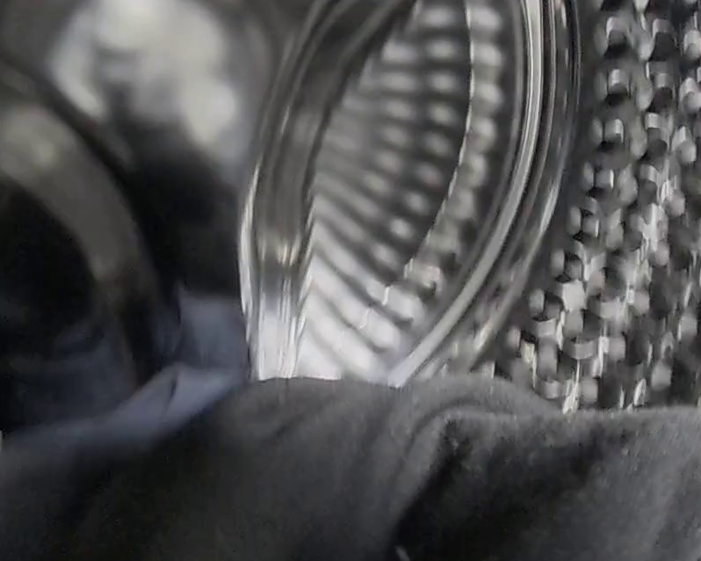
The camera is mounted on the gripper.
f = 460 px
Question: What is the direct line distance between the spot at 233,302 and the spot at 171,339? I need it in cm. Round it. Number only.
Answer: 3

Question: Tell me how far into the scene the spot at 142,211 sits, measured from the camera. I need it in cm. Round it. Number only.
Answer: 16

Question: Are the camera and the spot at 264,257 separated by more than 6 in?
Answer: yes

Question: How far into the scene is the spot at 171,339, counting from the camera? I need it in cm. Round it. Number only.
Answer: 19

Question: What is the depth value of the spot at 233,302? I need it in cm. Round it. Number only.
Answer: 19

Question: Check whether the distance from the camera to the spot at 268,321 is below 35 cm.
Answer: yes

